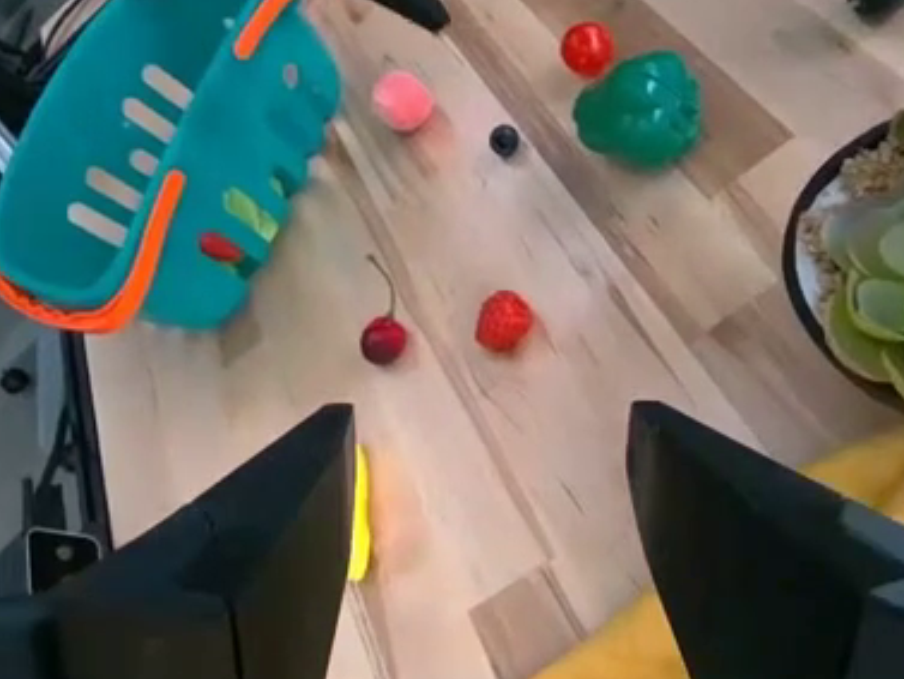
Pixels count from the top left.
Side of the red toy strawberry @ (504, 322) with respect to the end effector: left or right? Reply in plain English. The red toy strawberry @ (504, 322)? right.
Side of the green toy pepper @ (639, 106) with respect to the end effector: left or right? Reply in plain English. The green toy pepper @ (639, 106)? right.
Need depth of the red toy strawberry @ (504, 322) from the camera. I need it in centimeters. No need to be exact. Reply in plain English. 34 cm, roughly.
Tell me the distance between the camera and the green toy pepper @ (639, 106). I need it in centimeters. No need to be exact. Reply in plain English. 32 cm, roughly.
What is the up/down distance the TCP must travel in the tool frame to align with the green toy pepper @ (639, 106), in centimeters? No need to be exact. Reply in plain English. A correction of 2 cm up.
